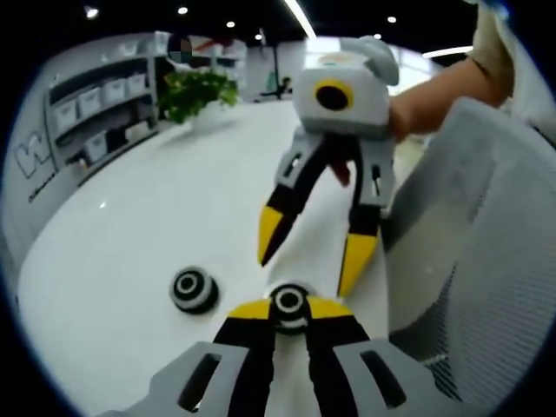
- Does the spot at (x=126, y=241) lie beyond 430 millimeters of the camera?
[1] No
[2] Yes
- [1] No
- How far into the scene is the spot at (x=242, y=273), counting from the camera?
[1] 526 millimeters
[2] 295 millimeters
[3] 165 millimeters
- [3] 165 millimeters
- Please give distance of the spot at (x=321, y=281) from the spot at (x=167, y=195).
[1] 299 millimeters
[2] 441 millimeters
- [1] 299 millimeters
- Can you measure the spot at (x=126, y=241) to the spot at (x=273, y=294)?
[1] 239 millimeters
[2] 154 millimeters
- [1] 239 millimeters
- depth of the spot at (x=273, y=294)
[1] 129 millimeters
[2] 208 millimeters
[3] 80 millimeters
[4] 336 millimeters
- [1] 129 millimeters
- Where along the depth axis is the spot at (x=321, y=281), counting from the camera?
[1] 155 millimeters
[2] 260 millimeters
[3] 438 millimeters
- [1] 155 millimeters
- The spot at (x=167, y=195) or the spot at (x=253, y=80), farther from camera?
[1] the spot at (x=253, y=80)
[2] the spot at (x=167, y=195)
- [1] the spot at (x=253, y=80)
